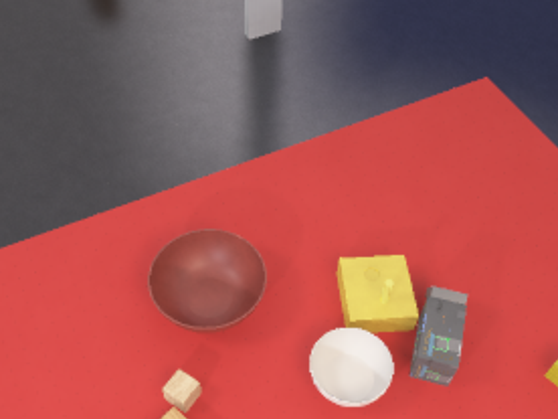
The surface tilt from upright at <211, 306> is 89°.
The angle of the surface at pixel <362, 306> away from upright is 90°.
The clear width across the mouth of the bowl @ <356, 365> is 10.9 cm.
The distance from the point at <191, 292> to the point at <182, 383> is 16.4 cm.
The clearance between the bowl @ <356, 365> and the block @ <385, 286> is 1.4 cm.
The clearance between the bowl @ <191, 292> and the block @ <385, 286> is 11.4 cm.
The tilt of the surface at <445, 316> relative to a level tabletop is 0°.
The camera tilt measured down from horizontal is 51°.
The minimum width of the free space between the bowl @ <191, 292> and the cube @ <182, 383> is 5.4 cm.
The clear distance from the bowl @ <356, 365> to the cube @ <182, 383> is 14.9 cm.
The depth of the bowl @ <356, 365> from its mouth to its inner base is 4.3 cm.
